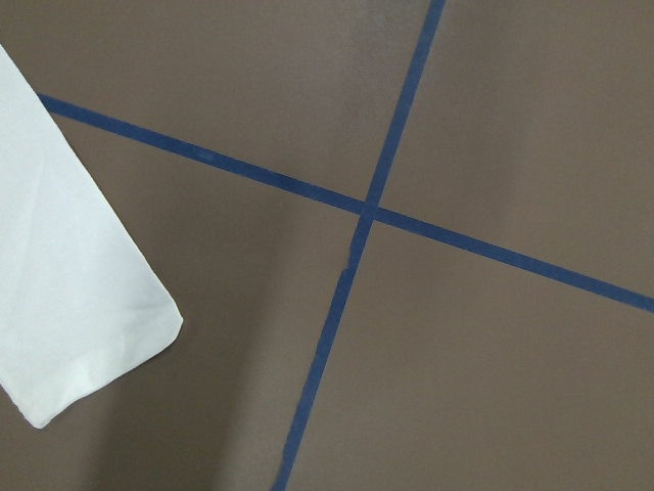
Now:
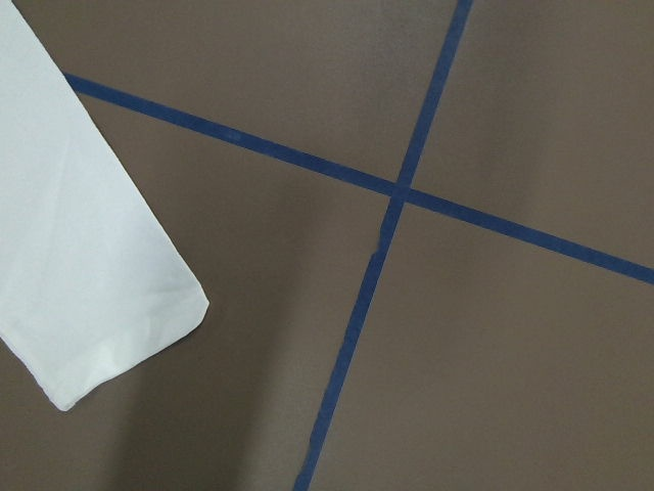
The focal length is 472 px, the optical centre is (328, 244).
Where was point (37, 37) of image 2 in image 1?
[11, 59]
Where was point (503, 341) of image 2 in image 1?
[468, 353]
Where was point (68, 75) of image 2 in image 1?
[43, 95]
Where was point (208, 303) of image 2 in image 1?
[183, 320]
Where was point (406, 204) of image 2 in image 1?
[374, 222]
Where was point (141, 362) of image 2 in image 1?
[116, 378]
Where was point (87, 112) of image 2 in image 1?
[61, 132]
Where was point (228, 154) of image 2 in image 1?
[201, 174]
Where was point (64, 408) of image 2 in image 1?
[39, 425]
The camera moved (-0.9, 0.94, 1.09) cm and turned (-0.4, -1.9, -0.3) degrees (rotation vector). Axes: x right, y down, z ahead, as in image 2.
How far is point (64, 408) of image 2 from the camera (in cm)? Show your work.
Match in image 1: (39, 425)
Lens distortion: small
With the camera's turn undone = (39, 425) rotated by (0.4, 1.9, 0.3) degrees = (60, 416)
Shift in y = 416 - 408 = 8 px, too small to triangulate
Depth ≈ 32.0 cm
